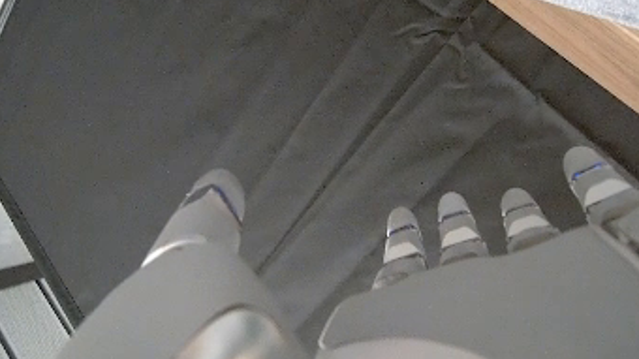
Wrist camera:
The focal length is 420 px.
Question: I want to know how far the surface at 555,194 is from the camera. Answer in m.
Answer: 0.484 metres or so.

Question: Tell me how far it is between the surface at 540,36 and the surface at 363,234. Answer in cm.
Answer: It comes to 31.5 centimetres.

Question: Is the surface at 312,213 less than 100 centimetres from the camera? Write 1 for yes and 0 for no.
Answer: 1

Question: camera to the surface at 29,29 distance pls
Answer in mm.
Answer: About 890 millimetres.

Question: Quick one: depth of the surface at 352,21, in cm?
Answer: It's roughly 57.9 centimetres from the lens.

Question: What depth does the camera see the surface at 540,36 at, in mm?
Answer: 471 millimetres, roughly.

